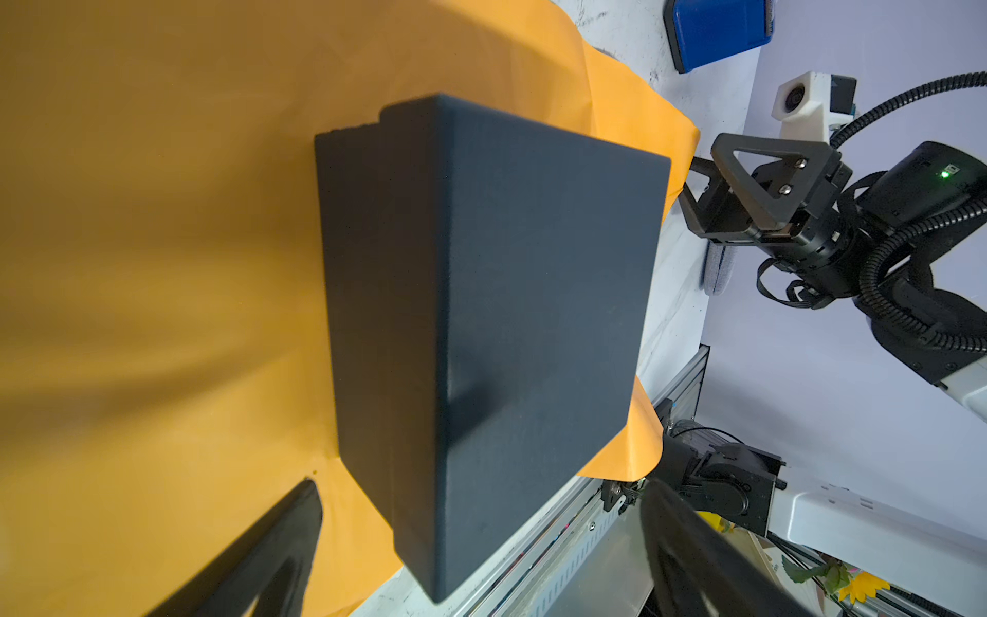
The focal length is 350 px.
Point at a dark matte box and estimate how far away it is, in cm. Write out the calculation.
Position in the image: (491, 219)
Edge pixels: (421, 585), (499, 112)
Apparent size = √((499 - 421)² + (585 - 112)²) = 479 px
Physical size ≈ 12.8 cm
Distance = focal length × physical size / apparent size = 350 × 12.8 / 479 = 9.4 cm
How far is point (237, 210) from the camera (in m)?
0.111
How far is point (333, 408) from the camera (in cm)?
14.8
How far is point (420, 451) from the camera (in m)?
0.098
